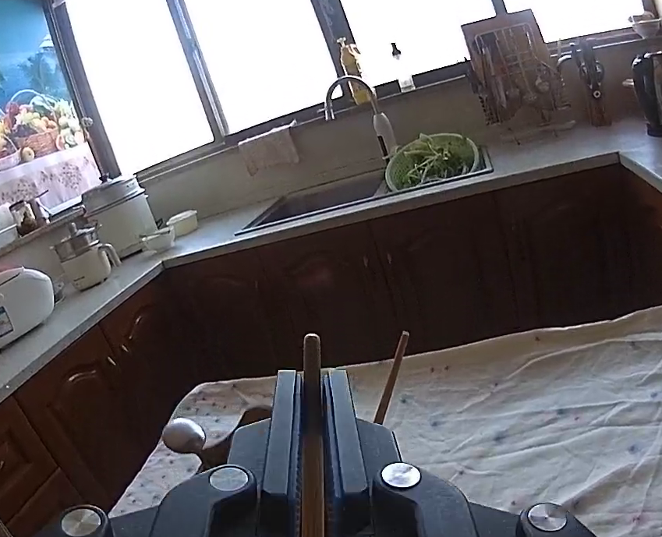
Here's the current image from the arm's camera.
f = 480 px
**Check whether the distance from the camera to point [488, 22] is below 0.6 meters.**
No.

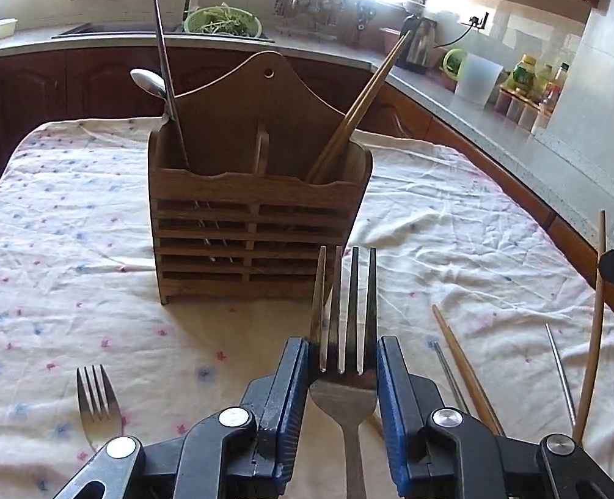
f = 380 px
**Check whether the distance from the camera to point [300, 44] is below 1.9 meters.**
Yes.

